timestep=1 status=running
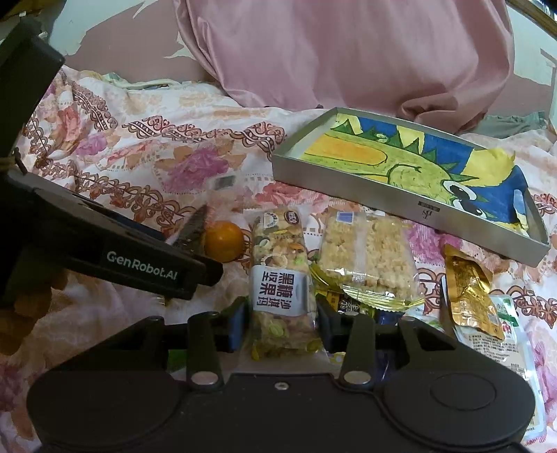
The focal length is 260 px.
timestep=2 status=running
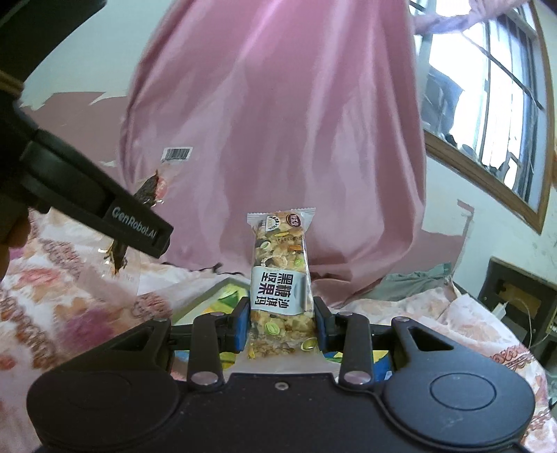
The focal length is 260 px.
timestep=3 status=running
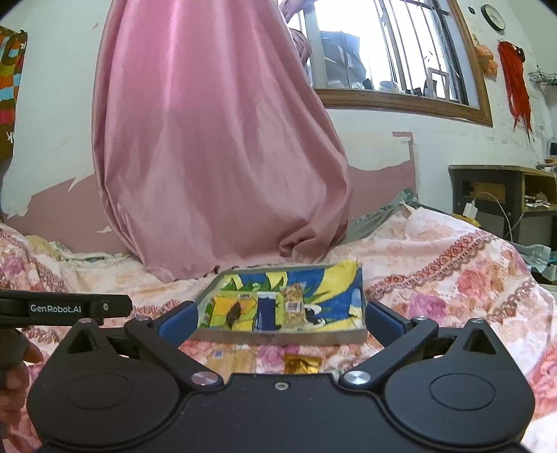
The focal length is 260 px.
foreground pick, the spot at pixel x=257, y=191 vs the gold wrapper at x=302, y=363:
The gold wrapper at x=302, y=363.
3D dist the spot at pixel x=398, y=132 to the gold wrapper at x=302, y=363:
927 millimetres.
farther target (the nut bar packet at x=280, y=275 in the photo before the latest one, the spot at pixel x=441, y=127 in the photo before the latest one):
The spot at pixel x=441, y=127 in the photo before the latest one.
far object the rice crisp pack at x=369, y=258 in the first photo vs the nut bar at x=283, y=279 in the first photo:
The rice crisp pack.
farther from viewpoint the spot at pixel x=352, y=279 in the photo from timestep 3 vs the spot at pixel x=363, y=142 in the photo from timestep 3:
The spot at pixel x=363, y=142 in the photo from timestep 3.
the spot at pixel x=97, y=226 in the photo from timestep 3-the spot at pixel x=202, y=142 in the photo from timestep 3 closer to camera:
The spot at pixel x=202, y=142 in the photo from timestep 3.
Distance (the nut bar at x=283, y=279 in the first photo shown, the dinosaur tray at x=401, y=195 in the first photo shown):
174 millimetres.
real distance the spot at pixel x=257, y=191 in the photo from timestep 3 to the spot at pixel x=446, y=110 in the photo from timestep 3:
925 millimetres.
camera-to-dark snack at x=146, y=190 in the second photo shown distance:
192 millimetres.
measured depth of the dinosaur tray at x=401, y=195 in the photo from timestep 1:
244 millimetres.
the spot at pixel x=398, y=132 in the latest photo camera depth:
904 millimetres.
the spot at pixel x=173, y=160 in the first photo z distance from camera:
315 millimetres.
